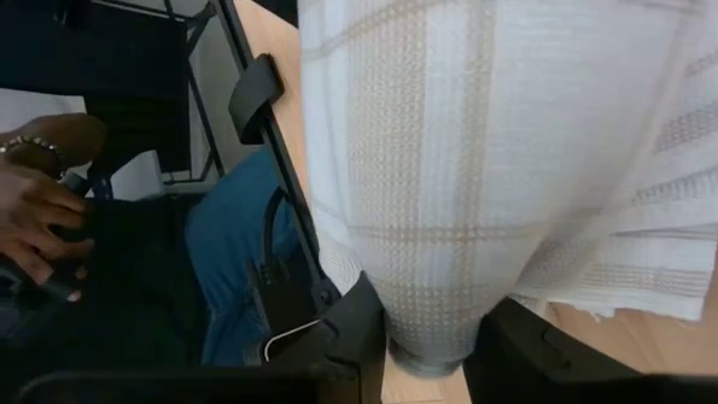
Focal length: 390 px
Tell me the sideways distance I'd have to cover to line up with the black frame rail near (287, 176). Around 69 millimetres left.
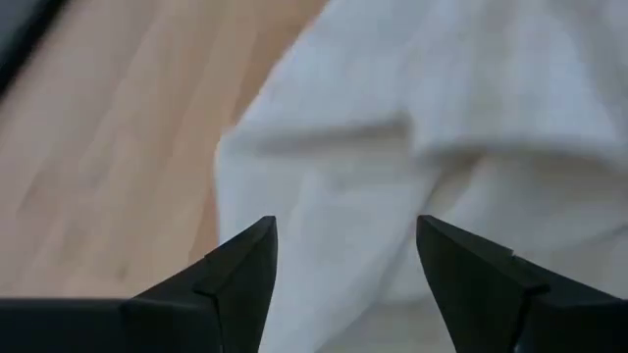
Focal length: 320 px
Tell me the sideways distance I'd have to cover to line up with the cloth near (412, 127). Around 58 millimetres right.
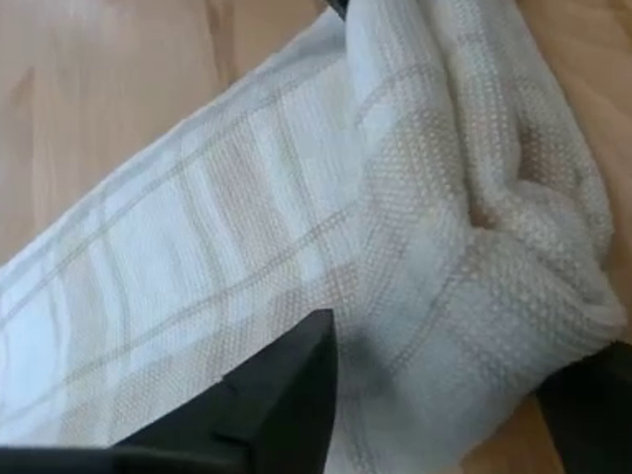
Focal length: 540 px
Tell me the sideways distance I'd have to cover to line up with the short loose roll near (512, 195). Around 12 millimetres right.
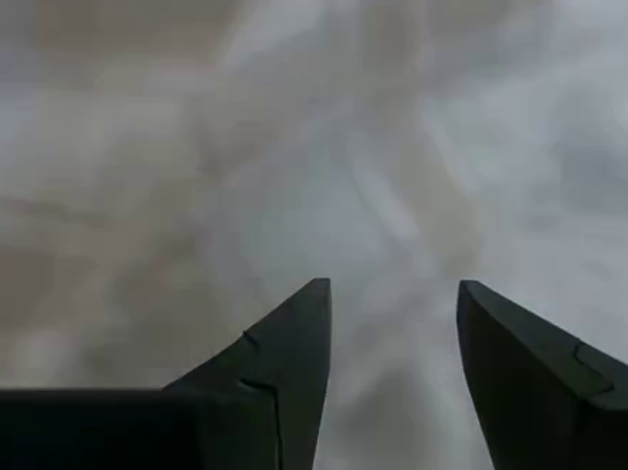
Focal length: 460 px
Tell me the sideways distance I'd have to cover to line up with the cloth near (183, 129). Around 67 millimetres left.
